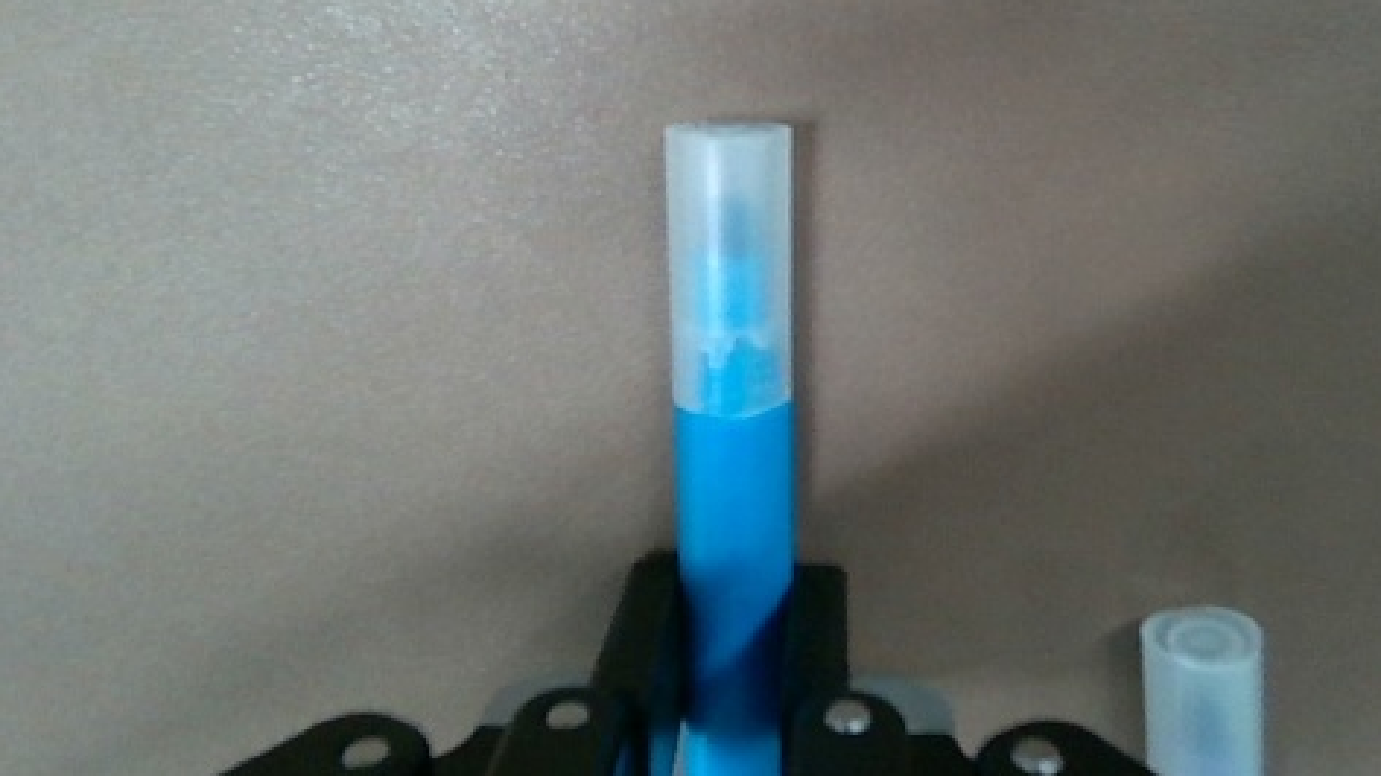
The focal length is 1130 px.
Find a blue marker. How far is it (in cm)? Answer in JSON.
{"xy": [731, 170], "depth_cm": 13.3}
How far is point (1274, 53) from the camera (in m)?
0.140
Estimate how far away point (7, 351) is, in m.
0.157
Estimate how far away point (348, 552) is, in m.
0.160
